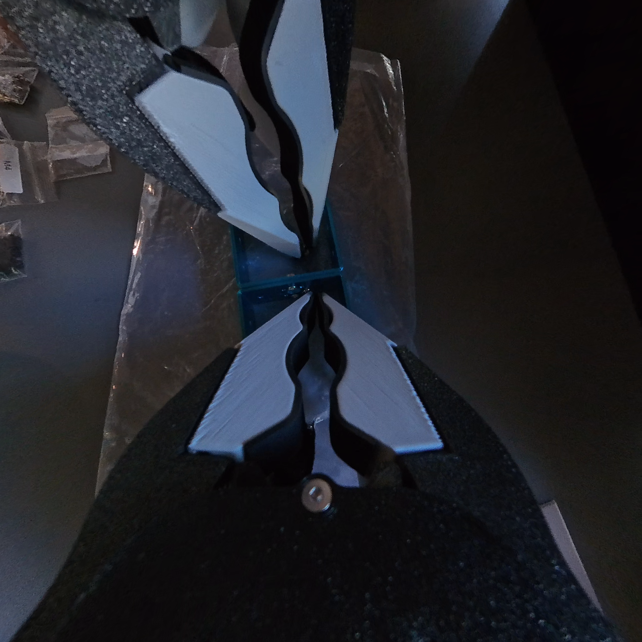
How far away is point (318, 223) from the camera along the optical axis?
0.468 ft

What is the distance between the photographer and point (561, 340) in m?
0.16

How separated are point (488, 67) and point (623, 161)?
0.11 meters

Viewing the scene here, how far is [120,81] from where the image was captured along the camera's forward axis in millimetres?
69

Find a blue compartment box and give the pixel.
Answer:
[288,274]

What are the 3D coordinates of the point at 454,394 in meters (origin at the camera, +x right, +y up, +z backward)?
(0.038, -0.021, -0.078)

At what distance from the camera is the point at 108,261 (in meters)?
0.17

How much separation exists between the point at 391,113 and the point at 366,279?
4.91 inches

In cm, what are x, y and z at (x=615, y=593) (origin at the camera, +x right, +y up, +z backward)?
(14.7, -13.5, -13.4)

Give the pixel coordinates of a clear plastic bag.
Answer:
(167,278)

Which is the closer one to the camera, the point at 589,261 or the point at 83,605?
the point at 83,605

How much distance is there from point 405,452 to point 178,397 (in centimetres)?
6.3

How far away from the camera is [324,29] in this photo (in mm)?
87

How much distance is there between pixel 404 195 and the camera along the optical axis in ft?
0.58

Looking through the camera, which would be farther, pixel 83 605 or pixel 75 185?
pixel 75 185

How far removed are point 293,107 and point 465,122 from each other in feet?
0.51

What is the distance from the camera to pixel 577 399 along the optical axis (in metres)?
0.15

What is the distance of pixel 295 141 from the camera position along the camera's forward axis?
0.11 meters

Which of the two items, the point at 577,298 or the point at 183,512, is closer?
the point at 183,512
